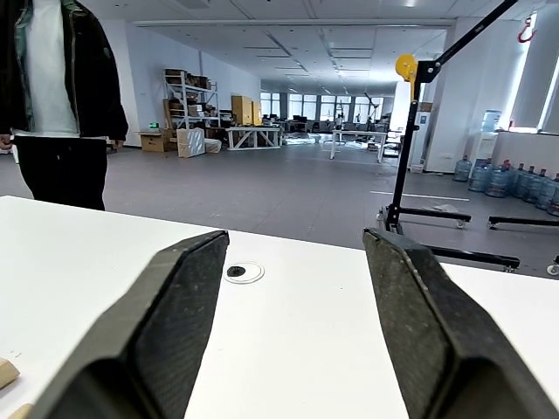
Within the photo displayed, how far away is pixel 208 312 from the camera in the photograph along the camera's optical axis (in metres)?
0.083

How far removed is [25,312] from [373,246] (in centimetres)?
41.2

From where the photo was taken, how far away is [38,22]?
97.0cm

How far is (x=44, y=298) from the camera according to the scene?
1.086 ft

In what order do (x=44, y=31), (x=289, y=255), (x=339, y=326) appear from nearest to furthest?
(x=339, y=326) < (x=289, y=255) < (x=44, y=31)

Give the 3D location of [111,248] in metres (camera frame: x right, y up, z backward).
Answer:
(-0.303, -0.045, -0.458)

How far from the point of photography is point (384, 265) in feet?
0.263

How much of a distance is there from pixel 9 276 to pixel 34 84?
1070 mm

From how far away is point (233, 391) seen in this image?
0.750 feet

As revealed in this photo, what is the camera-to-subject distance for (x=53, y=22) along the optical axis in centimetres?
98.1

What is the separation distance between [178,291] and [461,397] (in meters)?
0.066

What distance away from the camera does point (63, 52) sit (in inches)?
39.91

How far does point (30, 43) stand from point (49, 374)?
1.346 metres

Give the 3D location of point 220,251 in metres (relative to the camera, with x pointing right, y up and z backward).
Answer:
(-0.023, -0.010, -0.094)

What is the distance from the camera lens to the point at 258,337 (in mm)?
285

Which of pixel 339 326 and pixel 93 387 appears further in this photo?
pixel 339 326

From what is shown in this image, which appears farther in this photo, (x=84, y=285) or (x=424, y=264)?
(x=84, y=285)

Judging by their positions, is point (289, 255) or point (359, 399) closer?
point (359, 399)

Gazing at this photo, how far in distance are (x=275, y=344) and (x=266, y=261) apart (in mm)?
169

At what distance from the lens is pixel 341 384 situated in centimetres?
23.8

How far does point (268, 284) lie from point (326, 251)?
0.138 metres

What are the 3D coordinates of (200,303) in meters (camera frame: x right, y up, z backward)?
(-0.025, -0.024, -0.077)

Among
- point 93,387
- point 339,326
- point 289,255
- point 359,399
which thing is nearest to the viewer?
point 93,387
